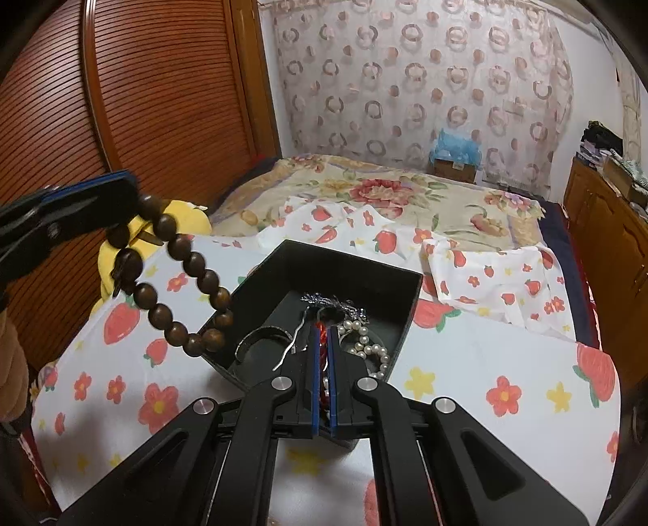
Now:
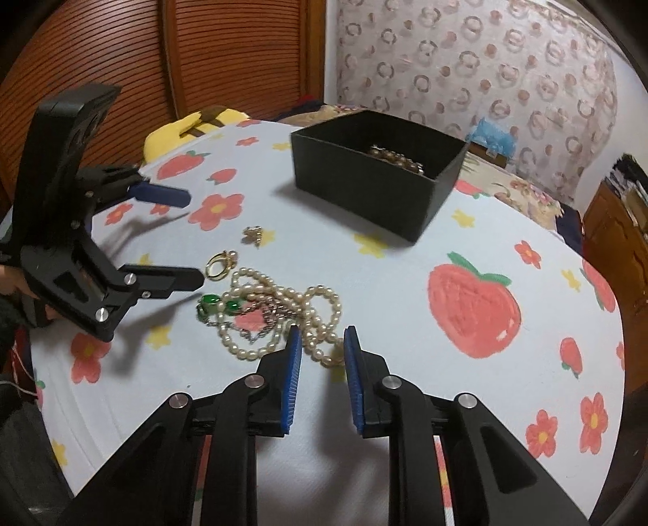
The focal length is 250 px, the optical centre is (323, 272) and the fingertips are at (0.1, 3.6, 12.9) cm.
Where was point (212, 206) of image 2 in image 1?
[153, 401]
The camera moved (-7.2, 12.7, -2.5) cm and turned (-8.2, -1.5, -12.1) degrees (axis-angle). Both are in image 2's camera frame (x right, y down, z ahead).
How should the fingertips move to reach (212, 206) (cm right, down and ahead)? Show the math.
Match in image 1: (153, 401)
Lens distortion: too large to triangulate
Depth by eye ≈ 21.8 cm
Right of the camera ≈ -10.7 cm
Down from the camera ≈ -6.4 cm
From the fingertips = (right, down, depth) − fingertips = (-10.7, -6.4, 21.8) − (0.1, 3.6, 12.9) = (-10.8, -10.0, 8.9) cm
Between the fingers? no
